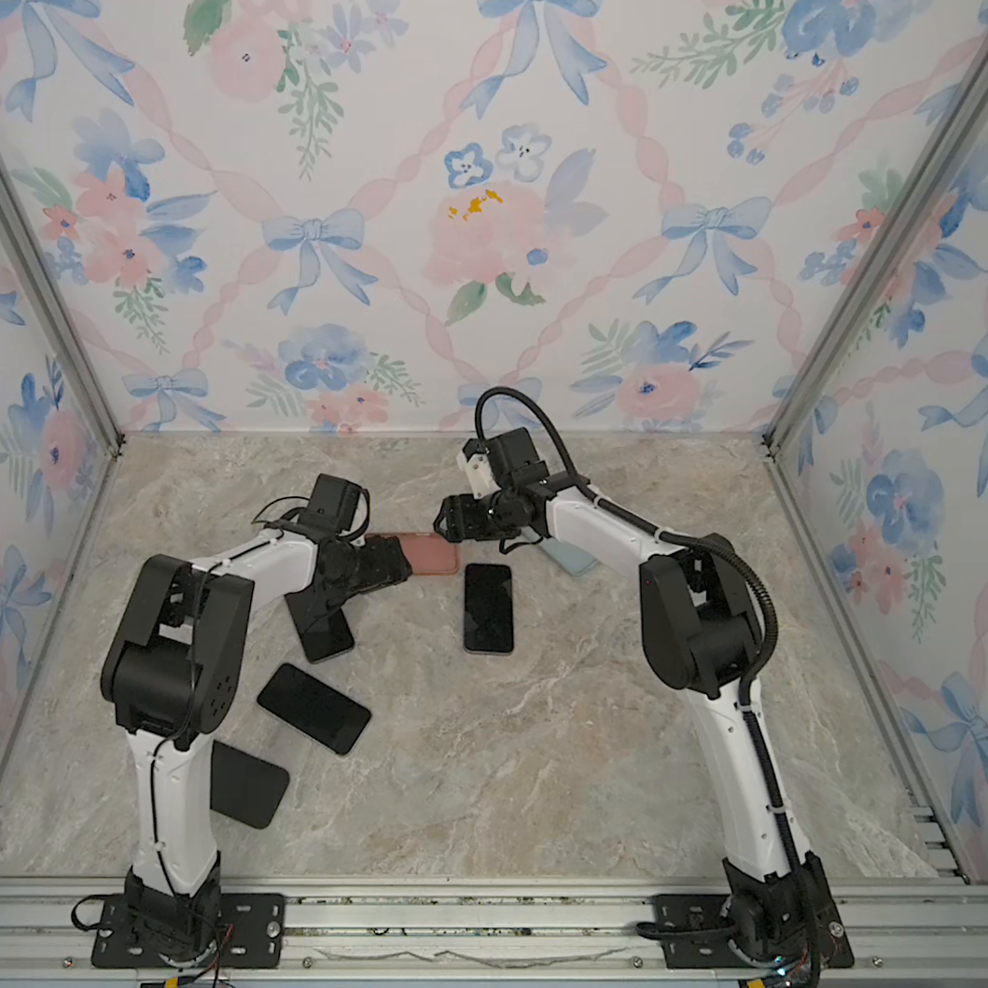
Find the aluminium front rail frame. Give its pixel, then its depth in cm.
(502, 942), 75.9 cm
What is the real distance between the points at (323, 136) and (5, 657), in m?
0.810
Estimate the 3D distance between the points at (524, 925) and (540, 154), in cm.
93.1
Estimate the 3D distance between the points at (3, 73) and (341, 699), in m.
0.863
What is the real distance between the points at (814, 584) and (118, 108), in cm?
117.0
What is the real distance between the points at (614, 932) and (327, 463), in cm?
78.4
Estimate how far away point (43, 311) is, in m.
1.025
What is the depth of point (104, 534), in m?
1.109
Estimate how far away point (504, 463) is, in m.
0.901
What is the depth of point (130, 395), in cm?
120.0
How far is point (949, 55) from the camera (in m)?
0.809
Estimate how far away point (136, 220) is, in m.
0.960
